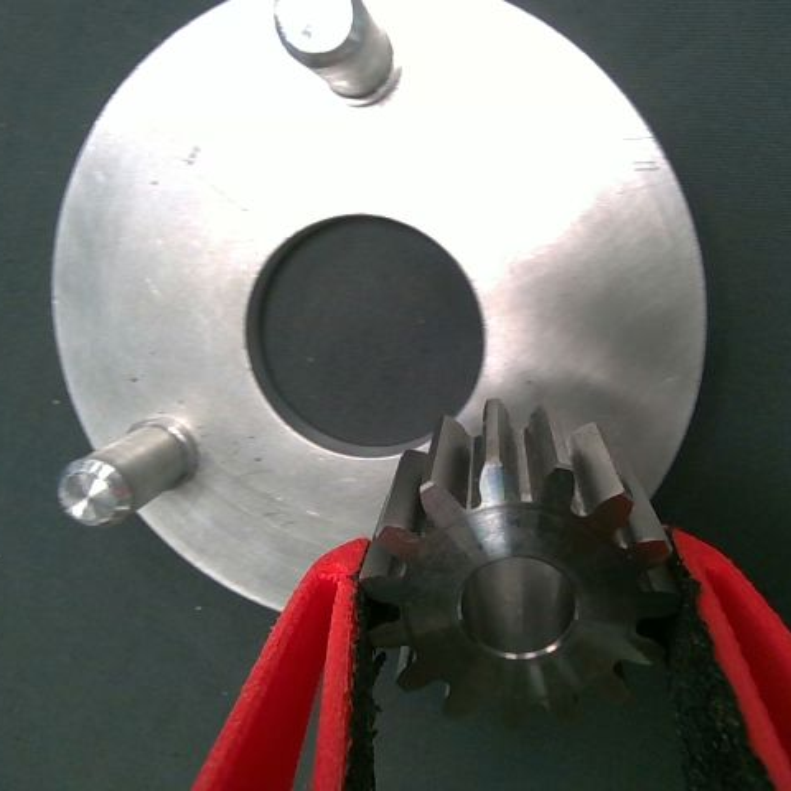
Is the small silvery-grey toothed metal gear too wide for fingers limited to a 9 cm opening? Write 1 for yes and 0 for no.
0

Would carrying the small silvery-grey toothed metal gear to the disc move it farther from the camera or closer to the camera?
farther

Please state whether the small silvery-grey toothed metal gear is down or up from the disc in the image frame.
down

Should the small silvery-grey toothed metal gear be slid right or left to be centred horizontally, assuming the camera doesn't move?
left

